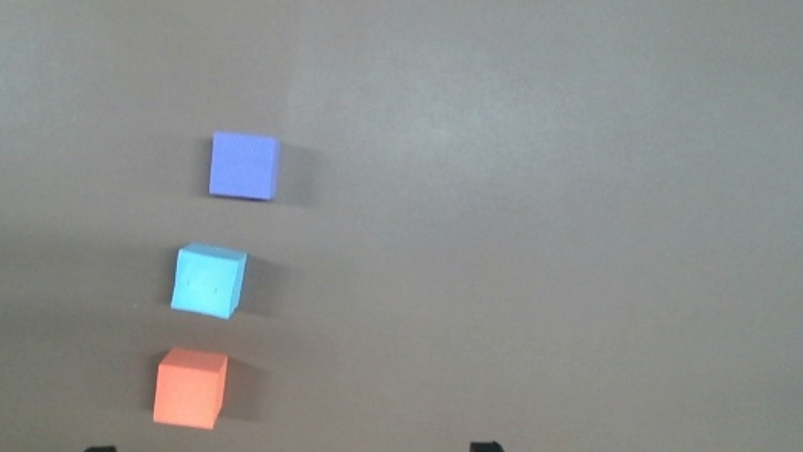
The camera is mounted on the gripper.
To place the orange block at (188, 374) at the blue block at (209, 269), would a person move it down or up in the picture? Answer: up
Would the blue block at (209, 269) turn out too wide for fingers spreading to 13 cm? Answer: no
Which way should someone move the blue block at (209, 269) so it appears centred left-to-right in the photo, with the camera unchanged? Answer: right
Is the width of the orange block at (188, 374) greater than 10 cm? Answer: no
